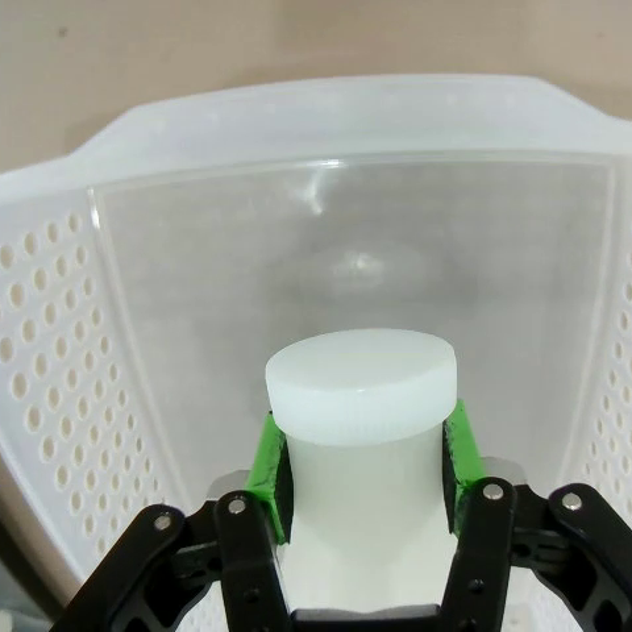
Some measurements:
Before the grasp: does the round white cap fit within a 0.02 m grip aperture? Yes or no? No
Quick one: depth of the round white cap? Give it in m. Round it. 0.12 m
